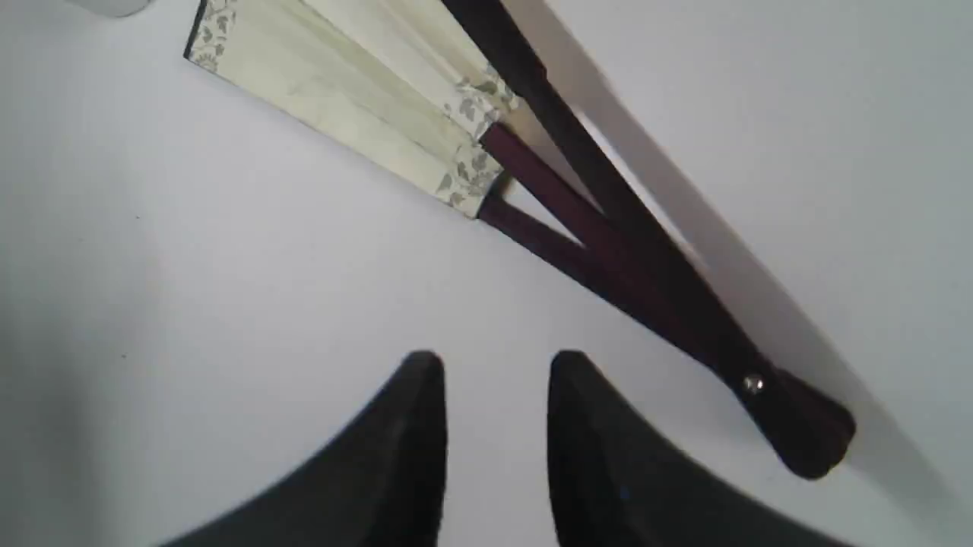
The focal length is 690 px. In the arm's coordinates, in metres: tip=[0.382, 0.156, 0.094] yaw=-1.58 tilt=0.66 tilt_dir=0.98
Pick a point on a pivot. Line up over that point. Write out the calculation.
Pivot: pixel (752, 384)
Going straight down, the gripper lands at: (667, 338)
Gap right in the image: about 0.027 m
Gap up in the image: about -0.006 m
Image right, in the arm's axes = (cos(yaw), sin(yaw)) = (cos(-1.58), sin(-1.58)) = (-0.009, -1.000)
Image up, in the arm's axes = (-sin(yaw), cos(yaw)) = (1.000, -0.009)
Move = gap right * image right + gap up * image up = 0.027 * (-0.009, -1.000) + (-0.006) * (1.000, -0.009) = (-0.006, -0.027) m
Target = tip + move = (0.382, 0.156) + (-0.006, -0.027) = (0.376, 0.129) m
Length of the move = sqrt((-0.006)^2 + (-0.027)^2) = 0.028 m
Lined up before the move (within 0.02 m)? 0.028 >= 0.02, so no
